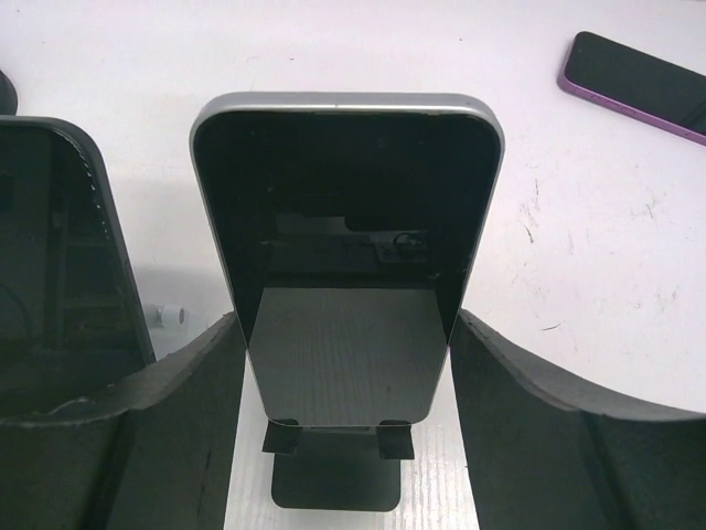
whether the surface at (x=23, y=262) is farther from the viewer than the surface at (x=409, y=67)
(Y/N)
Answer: N
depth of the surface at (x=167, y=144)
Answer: approx. 0.322 meters
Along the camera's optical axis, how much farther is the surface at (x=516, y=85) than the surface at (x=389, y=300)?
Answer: approx. 0.235 meters
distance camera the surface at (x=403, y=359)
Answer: approx. 0.155 meters
